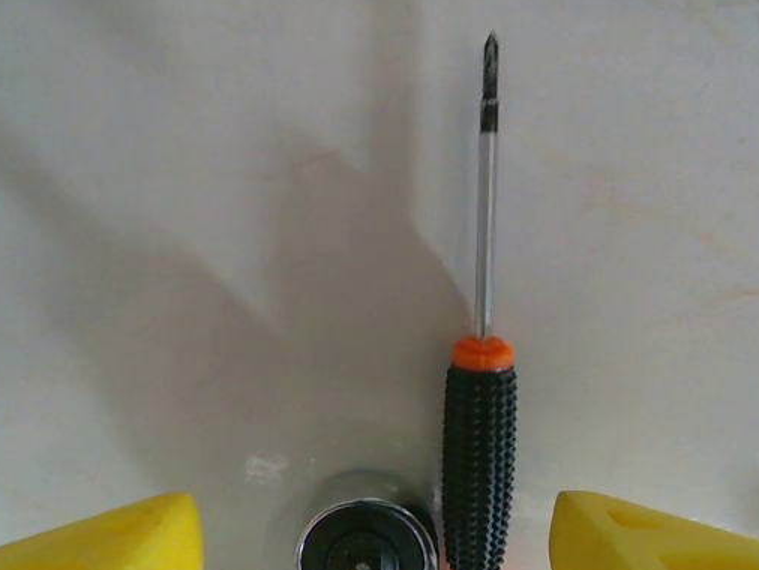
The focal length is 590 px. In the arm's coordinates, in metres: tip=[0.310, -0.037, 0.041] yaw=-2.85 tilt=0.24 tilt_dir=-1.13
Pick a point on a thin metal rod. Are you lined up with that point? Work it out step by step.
Thin metal rod: pixel (489, 83)
Going straight down, the gripper lands at: (378, 456)
Error right in the image ≈ 0.019 m
Error up in the image ≈ 0.068 m
Image right, in the arm's axes = (cos(yaw), sin(yaw)) = (cos(-2.85), sin(-2.85)) = (-0.958, -0.287)
Image up, in the arm's axes = (-sin(yaw), cos(yaw)) = (0.287, -0.958)
Move = error right × image right + error up × image up = 0.019 × (-0.958, -0.287) + 0.068 × (0.287, -0.958) = (0.001, -0.071) m
New position = tip + move = (0.310, -0.037) + (0.001, -0.071) = (0.311, -0.108) m
Distance to move = √(0.001² + (-0.071)²) = 0.071 m
Lined up (within 0.02 m)? 0.071 ≥ 0.02, so no
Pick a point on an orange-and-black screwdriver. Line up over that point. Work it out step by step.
Orange-and-black screwdriver: pixel (479, 393)
Going straight down, the gripper lands at: (378, 456)
Error right in the image ≈ 0.018 m
Error up in the image ≈ 0.017 m
Image right, in the arm's axes = (cos(yaw), sin(yaw)) = (cos(-2.85), sin(-2.85)) = (-0.958, -0.287)
Image up, in the arm's axes = (-sin(yaw), cos(yaw)) = (0.287, -0.958)
Move = error right × image right + error up × image up = 0.018 × (-0.958, -0.287) + 0.017 × (0.287, -0.958) = (-0.012, -0.021) m
New position = tip + move = (0.310, -0.037) + (-0.012, -0.021) = (0.298, -0.058) m
Distance to move = √((-0.012)² + (-0.021)²) = 0.024 m
Lined up to begin with (within 0.02 m)? 0.024 ≥ 0.02, so no
